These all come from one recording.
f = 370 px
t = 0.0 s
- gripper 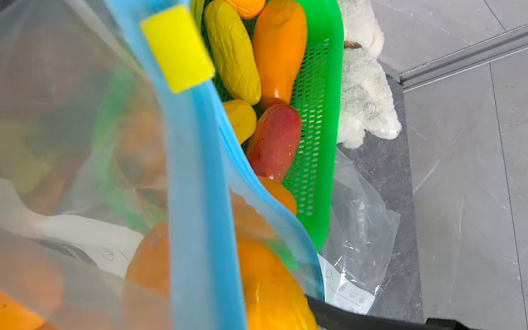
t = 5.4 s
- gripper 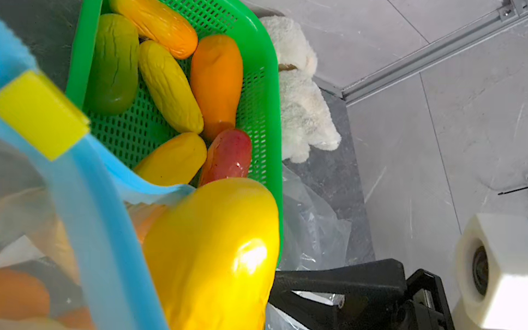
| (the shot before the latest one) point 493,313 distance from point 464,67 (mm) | 505 |
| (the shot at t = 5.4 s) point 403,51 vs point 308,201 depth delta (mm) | 302 |
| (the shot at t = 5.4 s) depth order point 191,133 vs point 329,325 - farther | point 191,133 |
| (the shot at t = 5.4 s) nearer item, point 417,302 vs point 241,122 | point 417,302 |
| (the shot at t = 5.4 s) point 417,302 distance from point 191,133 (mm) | 356 |
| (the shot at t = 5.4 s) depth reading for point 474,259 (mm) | 127 |
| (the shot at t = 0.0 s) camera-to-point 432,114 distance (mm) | 865 |
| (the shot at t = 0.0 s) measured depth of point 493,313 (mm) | 709 |
